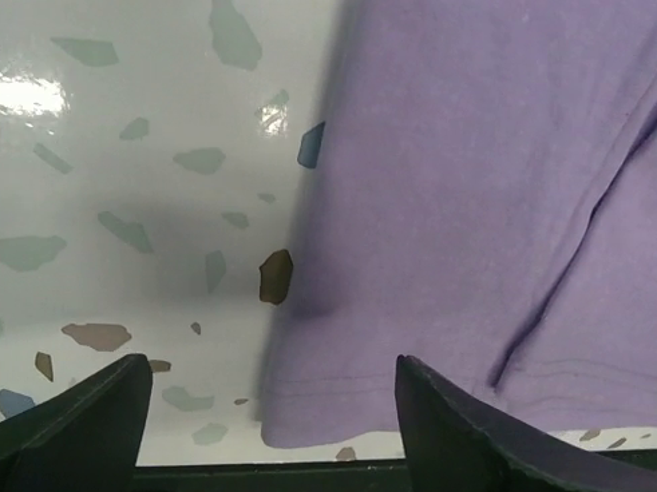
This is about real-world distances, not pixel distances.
- What's the as-the-crow-flies distance from pixel (367, 205) to pixel (644, 317)? A rough figure will do. Don't use digits.
- Thirteen centimetres.
- the depth at pixel (159, 242)? A rough figure will do. Don't use digits.
- Fifteen centimetres.
- Estimate the camera's range to pixel (367, 205). A rough figure will do. Don't use digits.
- Sixteen centimetres.
- Report the depth value at pixel (90, 337). A rough figure will do. Don't use digits.
- Sixteen centimetres.
